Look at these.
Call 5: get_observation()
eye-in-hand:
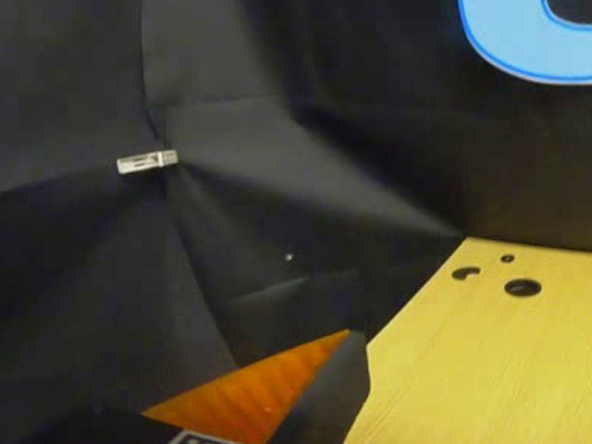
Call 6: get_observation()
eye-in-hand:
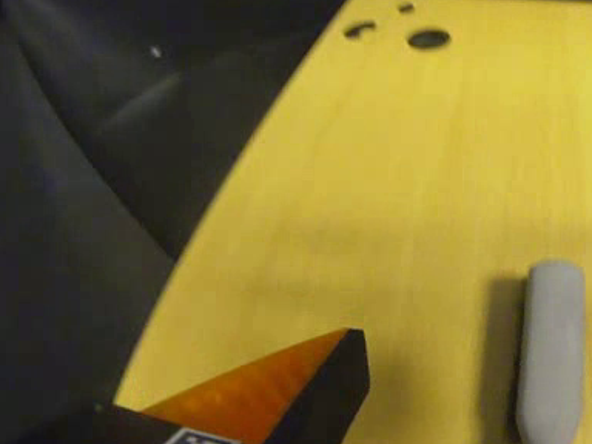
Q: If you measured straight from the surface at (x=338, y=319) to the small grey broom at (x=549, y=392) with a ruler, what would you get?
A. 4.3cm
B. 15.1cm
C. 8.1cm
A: B
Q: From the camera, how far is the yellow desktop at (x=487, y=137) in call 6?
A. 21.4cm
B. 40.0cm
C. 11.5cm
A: B
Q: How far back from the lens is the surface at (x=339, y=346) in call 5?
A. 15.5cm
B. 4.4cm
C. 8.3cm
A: A
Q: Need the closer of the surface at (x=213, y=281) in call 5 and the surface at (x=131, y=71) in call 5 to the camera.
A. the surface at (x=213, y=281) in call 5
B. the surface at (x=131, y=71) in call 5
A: B
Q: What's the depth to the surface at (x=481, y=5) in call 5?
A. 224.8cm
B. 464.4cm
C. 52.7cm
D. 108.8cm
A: C
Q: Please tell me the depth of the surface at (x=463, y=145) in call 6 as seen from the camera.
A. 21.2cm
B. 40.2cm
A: B
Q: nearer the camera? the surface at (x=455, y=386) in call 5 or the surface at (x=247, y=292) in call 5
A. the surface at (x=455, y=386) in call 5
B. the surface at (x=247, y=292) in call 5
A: A
